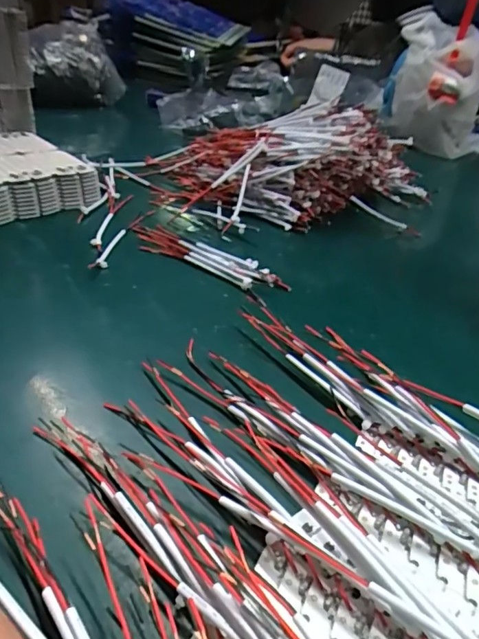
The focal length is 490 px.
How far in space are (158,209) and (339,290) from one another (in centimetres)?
25.4

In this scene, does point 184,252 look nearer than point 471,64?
Yes

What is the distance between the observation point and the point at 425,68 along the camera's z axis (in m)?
0.709

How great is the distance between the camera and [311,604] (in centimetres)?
21.1

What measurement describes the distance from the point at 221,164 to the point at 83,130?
0.388 meters

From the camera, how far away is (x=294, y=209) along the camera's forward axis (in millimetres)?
538

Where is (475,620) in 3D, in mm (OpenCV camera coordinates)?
(96, 122, 197)

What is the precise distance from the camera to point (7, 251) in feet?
1.483

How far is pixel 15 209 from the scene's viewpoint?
49.5 centimetres

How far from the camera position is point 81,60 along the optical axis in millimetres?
854

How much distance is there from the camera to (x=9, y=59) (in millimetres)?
585

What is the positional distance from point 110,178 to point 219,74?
0.589 meters

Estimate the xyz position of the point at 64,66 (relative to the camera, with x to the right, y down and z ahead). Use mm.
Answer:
(-305, -443, 856)

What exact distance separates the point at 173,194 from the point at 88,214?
0.108 meters

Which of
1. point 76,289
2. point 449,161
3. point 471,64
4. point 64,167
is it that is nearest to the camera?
point 76,289

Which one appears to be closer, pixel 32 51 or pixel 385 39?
pixel 32 51

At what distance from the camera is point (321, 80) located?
0.753m

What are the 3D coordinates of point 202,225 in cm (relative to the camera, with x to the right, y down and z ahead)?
(-4.1, -10.3, 53.5)

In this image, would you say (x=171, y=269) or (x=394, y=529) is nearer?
(x=394, y=529)

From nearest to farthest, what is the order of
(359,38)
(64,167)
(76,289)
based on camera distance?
(76,289) → (64,167) → (359,38)

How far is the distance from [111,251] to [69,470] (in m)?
0.246

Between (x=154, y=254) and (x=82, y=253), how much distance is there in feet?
0.218

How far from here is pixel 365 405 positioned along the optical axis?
30.0 cm
